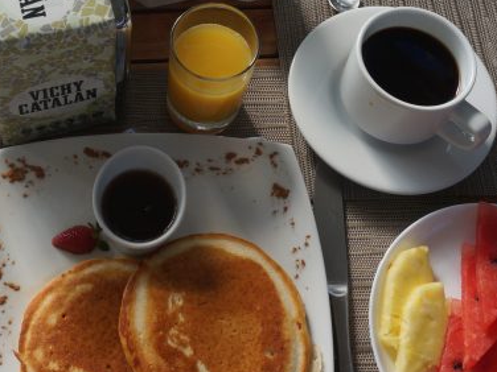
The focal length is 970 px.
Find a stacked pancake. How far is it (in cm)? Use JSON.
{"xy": [168, 347], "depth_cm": 63.3}
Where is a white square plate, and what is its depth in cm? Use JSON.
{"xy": [36, 261], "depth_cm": 67.6}
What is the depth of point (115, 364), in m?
0.64
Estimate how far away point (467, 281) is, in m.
0.67
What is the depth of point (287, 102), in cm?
76.8
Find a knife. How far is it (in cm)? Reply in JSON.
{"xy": [343, 322], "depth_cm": 66.6}
